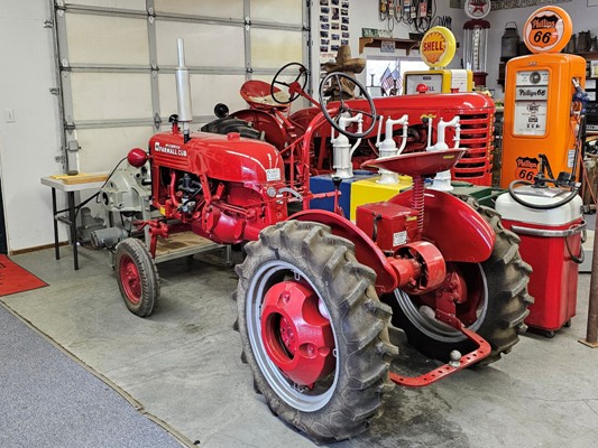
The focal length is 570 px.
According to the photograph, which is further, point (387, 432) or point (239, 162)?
point (239, 162)

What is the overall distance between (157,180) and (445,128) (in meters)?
2.33

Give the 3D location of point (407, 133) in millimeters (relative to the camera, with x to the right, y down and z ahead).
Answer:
(951, -790, 4877)

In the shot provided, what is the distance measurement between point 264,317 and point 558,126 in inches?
138

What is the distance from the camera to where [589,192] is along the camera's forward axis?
604 cm

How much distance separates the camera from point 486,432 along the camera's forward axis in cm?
233

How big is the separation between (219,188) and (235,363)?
1.24 m

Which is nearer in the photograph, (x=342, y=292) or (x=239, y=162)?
(x=342, y=292)

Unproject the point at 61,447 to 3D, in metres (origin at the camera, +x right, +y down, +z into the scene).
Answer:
(-0.93, 0.87, 2.32)

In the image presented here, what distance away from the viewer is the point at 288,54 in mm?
6681

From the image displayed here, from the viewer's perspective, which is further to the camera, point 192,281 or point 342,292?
point 192,281

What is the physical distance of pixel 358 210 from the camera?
95.8 inches

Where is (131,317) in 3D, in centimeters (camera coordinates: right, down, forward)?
(-104, 58, 361)

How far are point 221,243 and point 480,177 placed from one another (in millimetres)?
2281

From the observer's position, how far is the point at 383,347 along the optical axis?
2.02 m

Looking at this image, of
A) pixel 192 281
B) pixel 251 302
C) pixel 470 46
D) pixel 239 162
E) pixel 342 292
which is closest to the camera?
pixel 342 292

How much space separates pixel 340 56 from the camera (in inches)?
265

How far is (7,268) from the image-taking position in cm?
468

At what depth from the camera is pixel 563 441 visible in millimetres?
2261

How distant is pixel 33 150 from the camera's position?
5.02 m

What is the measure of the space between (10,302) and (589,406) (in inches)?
138

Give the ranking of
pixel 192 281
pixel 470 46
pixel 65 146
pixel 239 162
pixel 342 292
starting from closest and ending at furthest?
pixel 342 292
pixel 239 162
pixel 192 281
pixel 65 146
pixel 470 46

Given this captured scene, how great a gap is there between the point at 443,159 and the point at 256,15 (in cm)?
470
